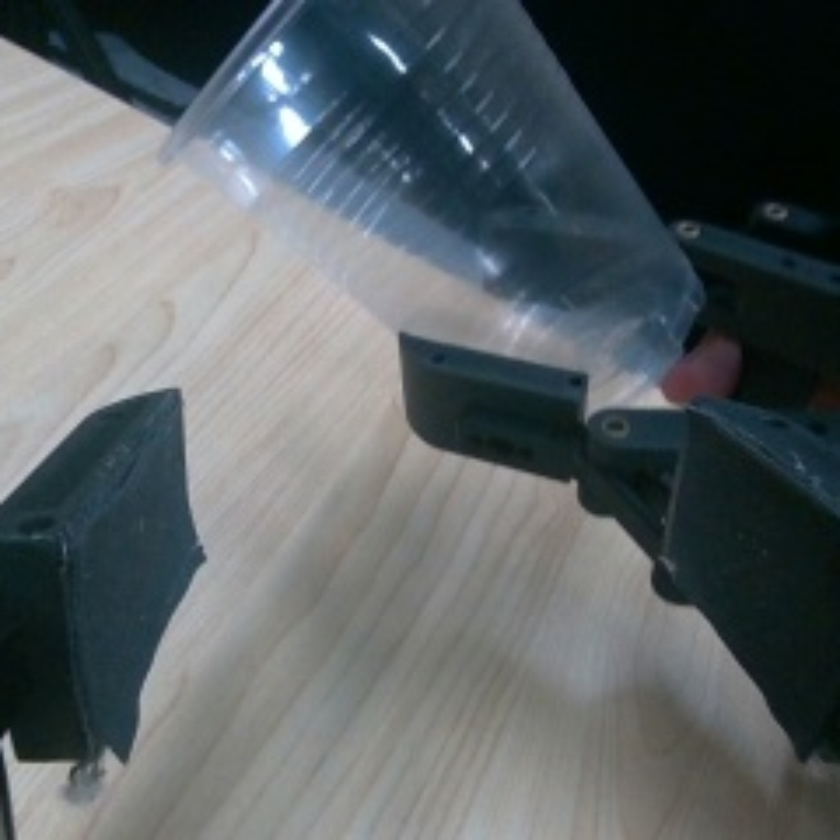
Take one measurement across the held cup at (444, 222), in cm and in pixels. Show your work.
Physical size ≈ 5.3 cm
Edges: (378, 313), (558, 67)
Apparent size = √((558 − 378)² + (313 − 67)²) = 305 px
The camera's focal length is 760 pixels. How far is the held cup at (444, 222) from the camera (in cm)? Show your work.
Distance = focal length × physical size / apparent size = 760 × 5.3 / 305 = 13.2 cm
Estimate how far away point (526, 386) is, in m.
0.142
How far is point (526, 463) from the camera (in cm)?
15.1
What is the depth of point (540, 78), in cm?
12.8
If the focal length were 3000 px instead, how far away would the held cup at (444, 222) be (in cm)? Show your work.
Distance = focal length × physical size / apparent size = 3000 × 5.3 / 305 = 52.1 cm
